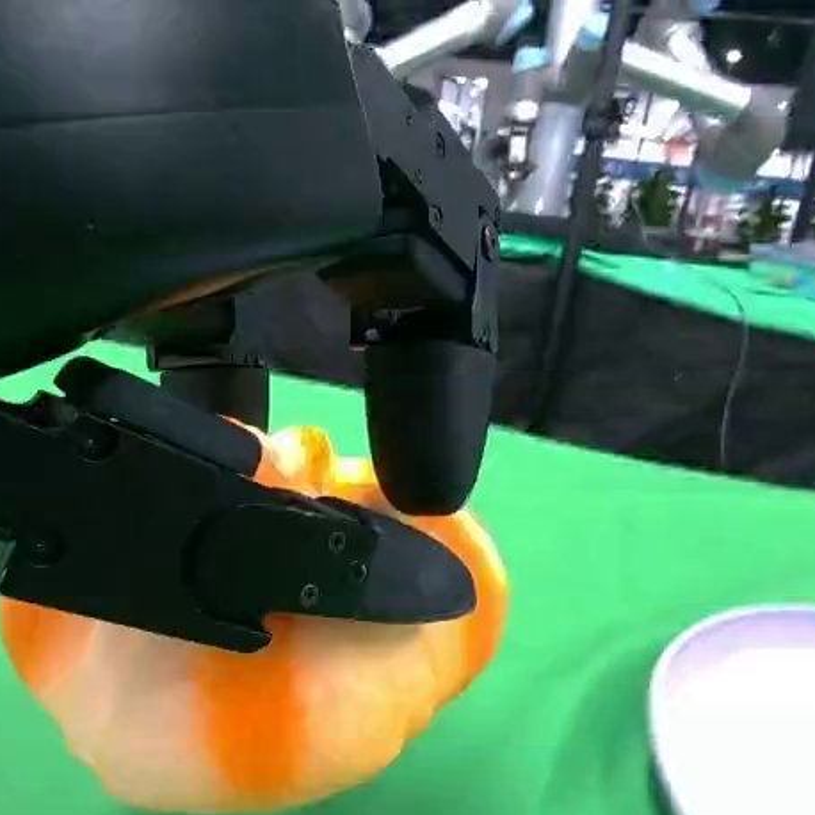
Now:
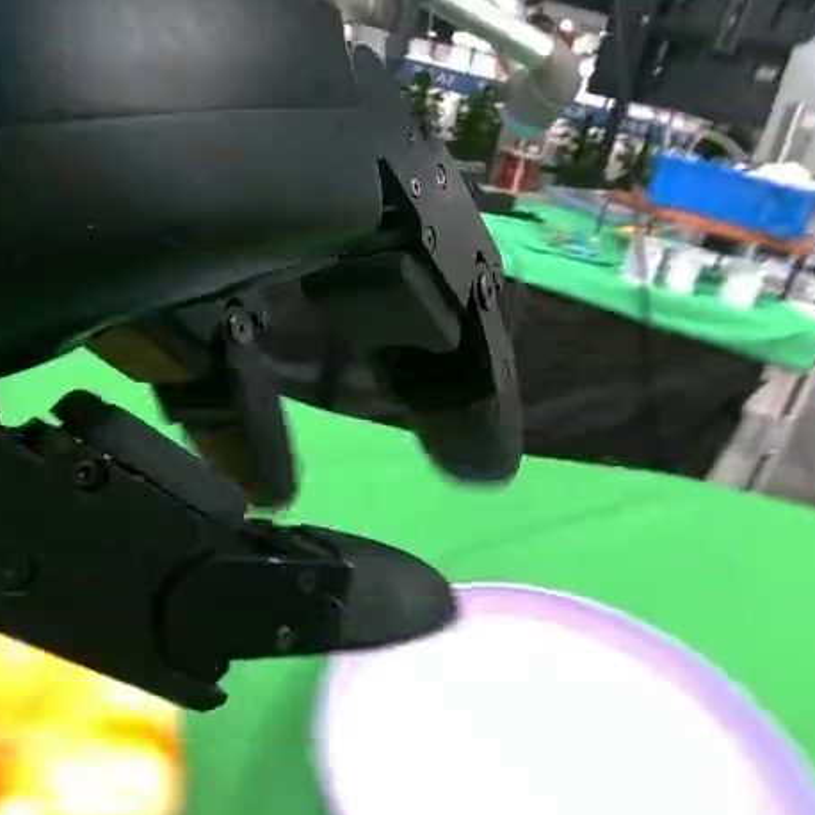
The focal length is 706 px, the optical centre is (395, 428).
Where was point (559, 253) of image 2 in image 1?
[786, 294]
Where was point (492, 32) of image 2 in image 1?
[676, 91]
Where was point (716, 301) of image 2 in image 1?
out of view
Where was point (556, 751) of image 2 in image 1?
out of view
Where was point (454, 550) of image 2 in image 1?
[740, 580]
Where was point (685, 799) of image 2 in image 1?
out of view
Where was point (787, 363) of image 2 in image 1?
out of view
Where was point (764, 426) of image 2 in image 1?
out of view
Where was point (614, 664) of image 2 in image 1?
out of view
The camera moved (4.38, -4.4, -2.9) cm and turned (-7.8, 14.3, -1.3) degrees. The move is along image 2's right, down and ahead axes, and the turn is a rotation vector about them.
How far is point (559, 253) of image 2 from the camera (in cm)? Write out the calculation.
In image 1: (786, 294)
Lens distortion: small
Without the rotation = (786, 294) rotated by (7.8, -14.3, 1.3) degrees = (592, 216)
Shift in y = 216 - 253 = -37 px
Pixels from centre = 216 - 428 = -212 px
Depth = (focal length * move down - pixels from centre * move ahead) / shift = (706 * (-4.4) - (-212) * (-2.9)) / (-37) = (-3106.4 - 614.8) / (-37) = -3721.2 / (-37) = 100.6 cm
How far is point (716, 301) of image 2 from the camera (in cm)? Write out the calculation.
In image 1: out of view, so can't triangulate
Depth ~ 97.2 cm
